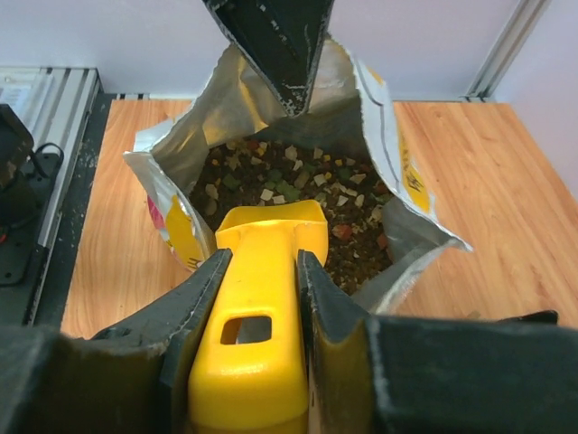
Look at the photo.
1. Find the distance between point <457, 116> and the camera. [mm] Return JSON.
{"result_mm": 694}
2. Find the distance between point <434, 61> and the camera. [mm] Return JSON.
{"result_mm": 729}
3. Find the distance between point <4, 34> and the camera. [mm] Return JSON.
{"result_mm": 589}
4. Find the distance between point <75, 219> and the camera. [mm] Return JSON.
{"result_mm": 483}
